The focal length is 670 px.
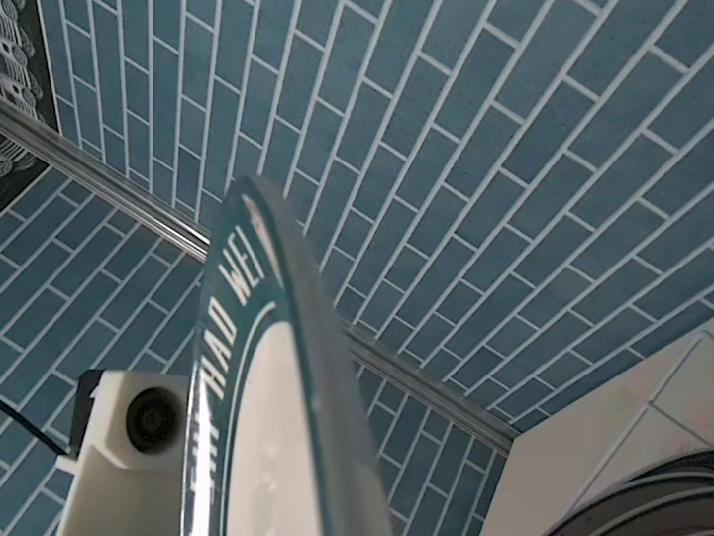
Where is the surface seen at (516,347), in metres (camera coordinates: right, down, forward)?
(0.218, 0.103, 0.897)

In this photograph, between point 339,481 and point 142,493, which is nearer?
point 339,481

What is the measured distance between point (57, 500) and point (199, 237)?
0.41m

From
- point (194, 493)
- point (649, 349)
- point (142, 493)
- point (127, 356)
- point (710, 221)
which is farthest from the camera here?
point (127, 356)

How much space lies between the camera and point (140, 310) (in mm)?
992

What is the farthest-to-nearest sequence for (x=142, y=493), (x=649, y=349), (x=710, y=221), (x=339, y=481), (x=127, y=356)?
(x=127, y=356), (x=649, y=349), (x=710, y=221), (x=142, y=493), (x=339, y=481)

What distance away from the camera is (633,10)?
0.52 m

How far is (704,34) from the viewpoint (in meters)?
0.51

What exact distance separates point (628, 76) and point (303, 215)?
468 mm

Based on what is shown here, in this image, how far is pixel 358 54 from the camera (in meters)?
0.68

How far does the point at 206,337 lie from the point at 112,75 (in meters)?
0.79

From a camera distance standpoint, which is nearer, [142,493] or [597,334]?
[142,493]

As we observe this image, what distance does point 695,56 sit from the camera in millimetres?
523

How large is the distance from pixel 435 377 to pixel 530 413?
15.3cm

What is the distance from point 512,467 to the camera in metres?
0.94

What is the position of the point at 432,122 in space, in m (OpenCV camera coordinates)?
(0.079, -0.137, 0.693)

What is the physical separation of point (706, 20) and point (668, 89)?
0.202 feet

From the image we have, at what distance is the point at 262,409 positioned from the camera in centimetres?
15.9

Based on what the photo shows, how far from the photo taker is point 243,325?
0.17 metres

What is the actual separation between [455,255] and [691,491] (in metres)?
0.52

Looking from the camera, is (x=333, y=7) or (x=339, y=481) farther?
(x=333, y=7)

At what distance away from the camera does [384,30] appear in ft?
2.11

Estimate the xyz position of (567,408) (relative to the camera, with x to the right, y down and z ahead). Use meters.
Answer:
(0.281, 0.177, 0.872)
